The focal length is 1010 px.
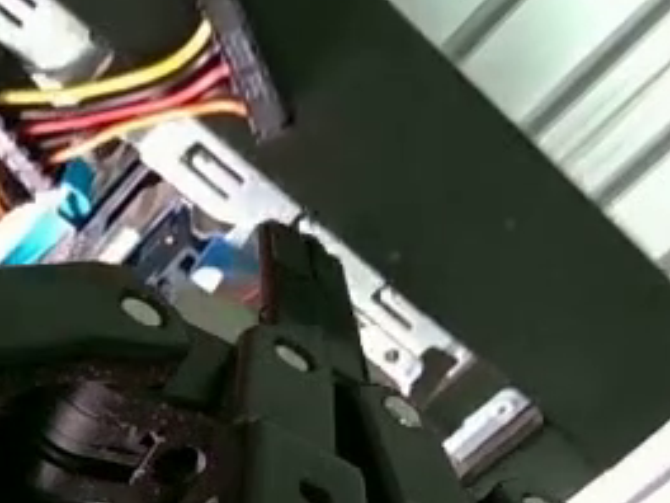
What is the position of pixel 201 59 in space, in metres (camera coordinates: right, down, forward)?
(-0.022, -0.030, 0.163)

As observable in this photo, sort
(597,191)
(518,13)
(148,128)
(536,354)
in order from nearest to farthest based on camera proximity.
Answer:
(148,128), (536,354), (518,13), (597,191)

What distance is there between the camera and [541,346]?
0.661ft

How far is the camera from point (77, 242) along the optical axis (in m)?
0.261

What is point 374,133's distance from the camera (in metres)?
0.180

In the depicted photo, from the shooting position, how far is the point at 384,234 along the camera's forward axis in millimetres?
189

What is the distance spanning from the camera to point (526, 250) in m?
0.193

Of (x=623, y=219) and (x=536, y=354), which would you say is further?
(x=623, y=219)

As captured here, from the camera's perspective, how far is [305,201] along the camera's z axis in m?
0.184

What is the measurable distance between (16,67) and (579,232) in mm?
106

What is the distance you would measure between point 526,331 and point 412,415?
0.247 feet

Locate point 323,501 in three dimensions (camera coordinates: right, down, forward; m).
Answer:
(-0.001, 0.024, 0.094)

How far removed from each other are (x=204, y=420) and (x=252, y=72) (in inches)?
2.57

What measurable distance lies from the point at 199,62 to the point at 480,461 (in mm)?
105

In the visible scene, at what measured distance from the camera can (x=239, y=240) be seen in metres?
0.201

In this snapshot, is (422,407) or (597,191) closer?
(422,407)

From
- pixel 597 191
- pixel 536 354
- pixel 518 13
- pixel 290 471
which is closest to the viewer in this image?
pixel 290 471

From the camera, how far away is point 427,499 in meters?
0.112

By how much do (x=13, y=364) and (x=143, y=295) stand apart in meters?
0.026

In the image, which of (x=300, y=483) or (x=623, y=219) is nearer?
(x=300, y=483)

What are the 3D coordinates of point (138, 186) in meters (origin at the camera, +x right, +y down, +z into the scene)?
(-0.049, -0.016, 0.251)

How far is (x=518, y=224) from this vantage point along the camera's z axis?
0.625 ft

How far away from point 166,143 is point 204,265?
1.21 inches
